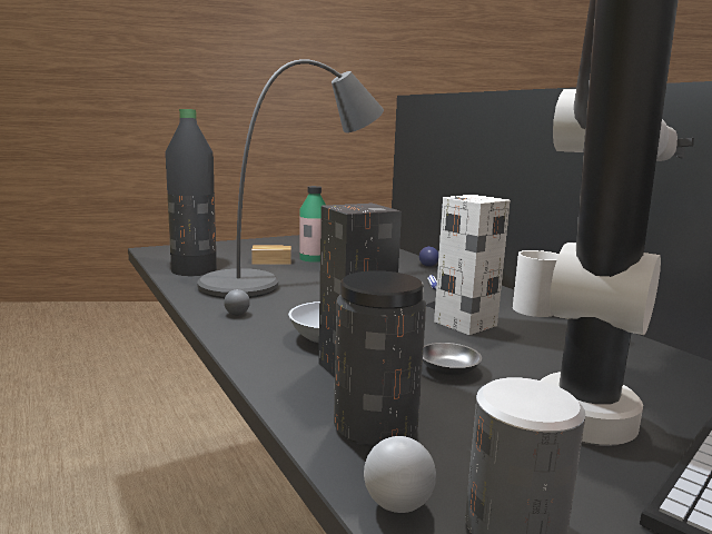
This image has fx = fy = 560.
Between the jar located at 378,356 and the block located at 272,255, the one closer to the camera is the jar.
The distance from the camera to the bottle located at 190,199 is 103.9cm.
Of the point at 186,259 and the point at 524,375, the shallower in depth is the point at 524,375.
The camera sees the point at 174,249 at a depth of 107.2cm.
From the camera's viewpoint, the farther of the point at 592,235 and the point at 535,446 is the point at 592,235.
